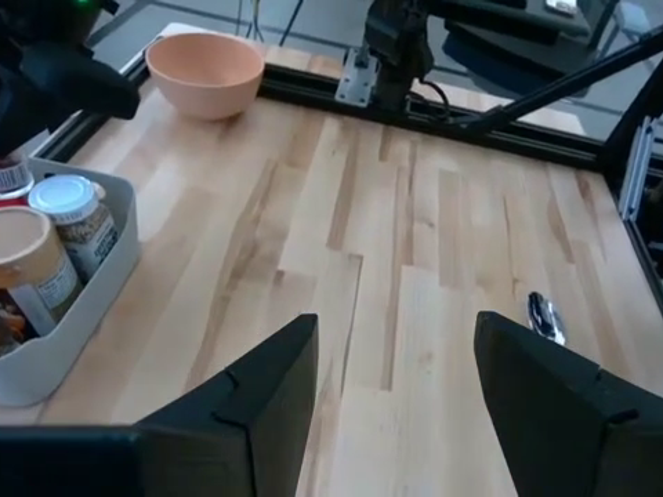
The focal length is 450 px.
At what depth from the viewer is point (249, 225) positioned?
1.675ft

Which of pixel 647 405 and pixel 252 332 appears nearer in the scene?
pixel 647 405

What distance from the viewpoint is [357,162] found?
2.030 ft

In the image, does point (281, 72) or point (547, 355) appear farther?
point (281, 72)

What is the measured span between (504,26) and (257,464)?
1158mm

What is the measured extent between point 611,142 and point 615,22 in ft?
4.558

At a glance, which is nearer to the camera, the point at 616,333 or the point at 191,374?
the point at 191,374

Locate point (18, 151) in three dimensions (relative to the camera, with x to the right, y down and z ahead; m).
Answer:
(-0.240, -0.075, 0.357)

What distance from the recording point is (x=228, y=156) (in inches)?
23.13

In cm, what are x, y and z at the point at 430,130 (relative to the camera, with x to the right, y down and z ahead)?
(15.4, -18.3, 68.8)

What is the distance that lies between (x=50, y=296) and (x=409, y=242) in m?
0.356

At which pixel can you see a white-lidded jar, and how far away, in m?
(65, 207), 0.346 m

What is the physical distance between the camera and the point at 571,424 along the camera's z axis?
2.54 inches

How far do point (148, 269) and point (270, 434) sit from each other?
422mm

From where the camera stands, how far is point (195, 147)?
0.591 m

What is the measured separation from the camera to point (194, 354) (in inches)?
15.68

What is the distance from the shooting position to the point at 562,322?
1.556ft

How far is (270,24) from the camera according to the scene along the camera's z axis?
9.622 ft
